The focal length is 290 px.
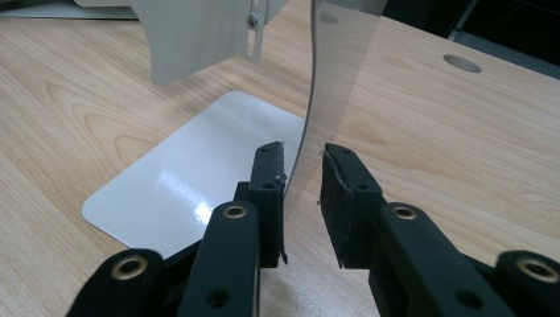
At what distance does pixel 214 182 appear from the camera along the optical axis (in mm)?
156

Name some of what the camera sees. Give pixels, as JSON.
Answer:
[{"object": "thin curved grey upright plate", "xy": [337, 85]}]

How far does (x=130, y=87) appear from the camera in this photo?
206mm

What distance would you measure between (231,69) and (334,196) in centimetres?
19.4

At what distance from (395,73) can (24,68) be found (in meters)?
0.323

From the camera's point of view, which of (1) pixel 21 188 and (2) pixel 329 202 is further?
(1) pixel 21 188

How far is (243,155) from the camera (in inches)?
6.94

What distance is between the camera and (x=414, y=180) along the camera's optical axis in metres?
0.186

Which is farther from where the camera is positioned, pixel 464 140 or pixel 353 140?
pixel 464 140

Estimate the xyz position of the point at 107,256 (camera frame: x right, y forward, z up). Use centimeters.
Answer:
(-7.1, 11.8, -4.1)

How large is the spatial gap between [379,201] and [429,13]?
1636 millimetres

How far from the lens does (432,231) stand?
62 mm

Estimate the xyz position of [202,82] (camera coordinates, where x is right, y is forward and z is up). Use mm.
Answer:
(-61, 227, 60)

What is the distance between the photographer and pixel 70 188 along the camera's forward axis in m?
0.138

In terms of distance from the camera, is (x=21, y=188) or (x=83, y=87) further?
(x=83, y=87)

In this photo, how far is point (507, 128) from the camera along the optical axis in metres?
0.261

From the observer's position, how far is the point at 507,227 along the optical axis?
17.0 cm

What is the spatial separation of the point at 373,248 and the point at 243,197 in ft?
0.125
